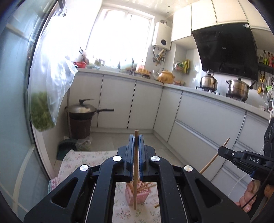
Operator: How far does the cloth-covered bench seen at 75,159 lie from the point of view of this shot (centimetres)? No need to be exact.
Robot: 47
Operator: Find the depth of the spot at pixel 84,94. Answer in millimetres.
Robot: 1098
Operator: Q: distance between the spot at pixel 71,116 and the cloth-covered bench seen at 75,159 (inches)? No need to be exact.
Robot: 20
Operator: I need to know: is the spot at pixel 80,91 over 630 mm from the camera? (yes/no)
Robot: yes
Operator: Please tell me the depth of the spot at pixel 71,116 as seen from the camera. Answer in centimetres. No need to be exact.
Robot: 85
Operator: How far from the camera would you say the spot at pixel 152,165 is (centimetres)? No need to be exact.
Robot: 8
